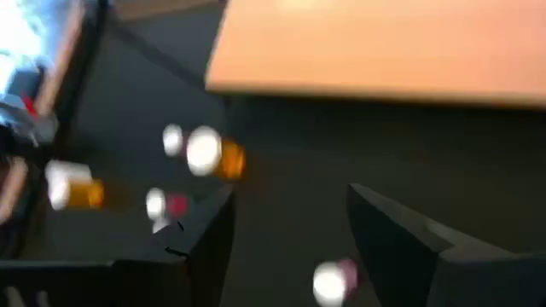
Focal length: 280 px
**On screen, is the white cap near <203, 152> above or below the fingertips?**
In the picture, the white cap near <203, 152> is above the fingertips.

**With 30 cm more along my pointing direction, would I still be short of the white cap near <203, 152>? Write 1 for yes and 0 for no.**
0

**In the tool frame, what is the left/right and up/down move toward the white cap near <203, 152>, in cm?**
To line the gripper up with the white cap near <203, 152> in its own frame, it should move 7.1 cm to the left and 3.0 cm down.

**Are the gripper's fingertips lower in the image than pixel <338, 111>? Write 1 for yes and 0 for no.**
1.

